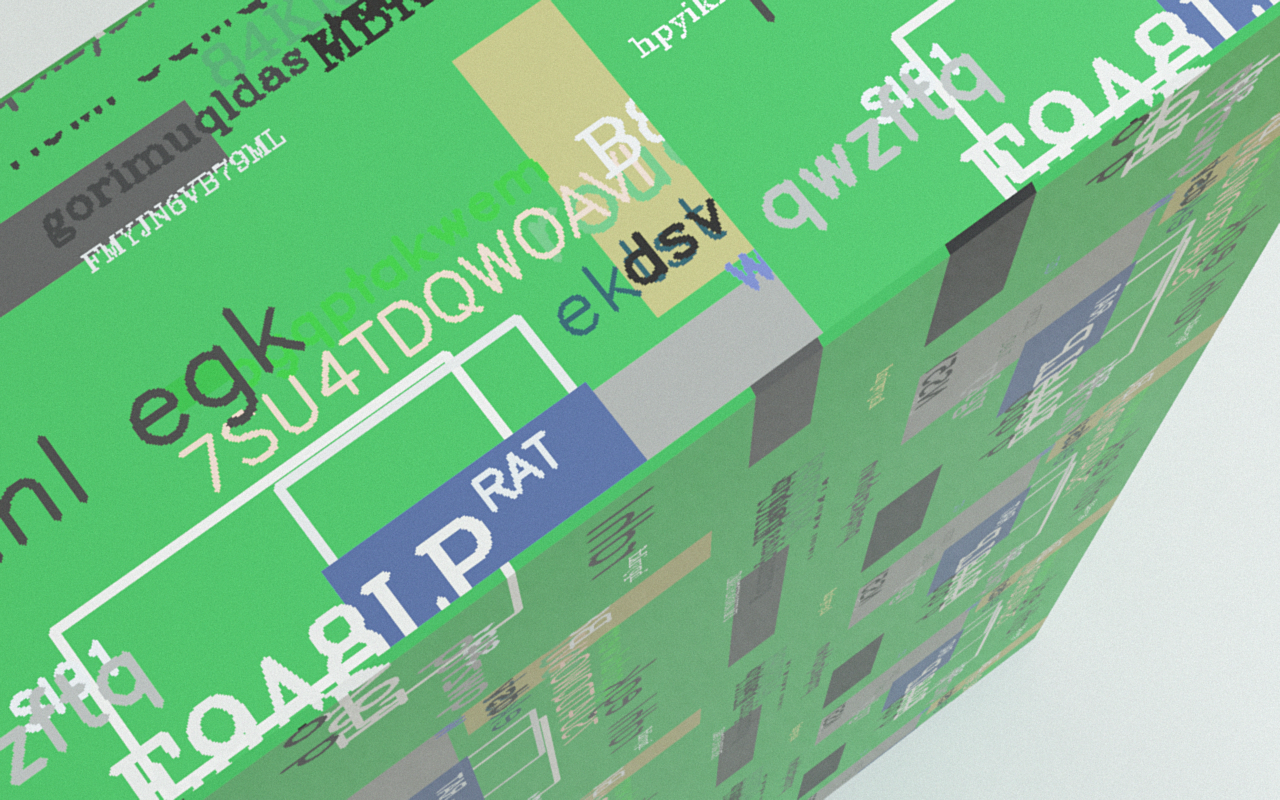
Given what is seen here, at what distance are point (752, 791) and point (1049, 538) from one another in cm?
6.1

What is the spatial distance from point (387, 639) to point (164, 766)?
0.019 meters

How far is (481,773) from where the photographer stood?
267mm

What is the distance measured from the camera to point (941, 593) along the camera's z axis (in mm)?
376

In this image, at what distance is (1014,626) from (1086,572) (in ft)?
0.159

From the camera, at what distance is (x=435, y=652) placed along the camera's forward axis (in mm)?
214

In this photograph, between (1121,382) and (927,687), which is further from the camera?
(927,687)

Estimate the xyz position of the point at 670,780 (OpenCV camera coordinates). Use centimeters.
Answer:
(0.4, 4.9, 35.4)

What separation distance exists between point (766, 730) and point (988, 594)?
5.3 cm

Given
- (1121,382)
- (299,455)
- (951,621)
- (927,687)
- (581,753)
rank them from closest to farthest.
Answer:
1. (299,455)
2. (581,753)
3. (1121,382)
4. (951,621)
5. (927,687)

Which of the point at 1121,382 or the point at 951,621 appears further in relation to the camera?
the point at 951,621

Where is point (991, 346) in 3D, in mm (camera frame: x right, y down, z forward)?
(33, -5, 257)

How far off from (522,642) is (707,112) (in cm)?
4.8

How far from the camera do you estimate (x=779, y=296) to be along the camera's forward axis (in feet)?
0.705

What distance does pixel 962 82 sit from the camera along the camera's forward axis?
22.0 cm

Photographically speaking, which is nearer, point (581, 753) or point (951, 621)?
point (581, 753)

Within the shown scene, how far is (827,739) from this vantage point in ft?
1.407

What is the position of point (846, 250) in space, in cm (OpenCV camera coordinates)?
(1.6, -1.2, 21.6)

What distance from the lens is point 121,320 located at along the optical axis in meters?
0.215

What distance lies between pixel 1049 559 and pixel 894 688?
32mm

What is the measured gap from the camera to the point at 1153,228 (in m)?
0.262

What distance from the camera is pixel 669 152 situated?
21.9cm

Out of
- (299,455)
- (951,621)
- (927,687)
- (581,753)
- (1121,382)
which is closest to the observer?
(299,455)
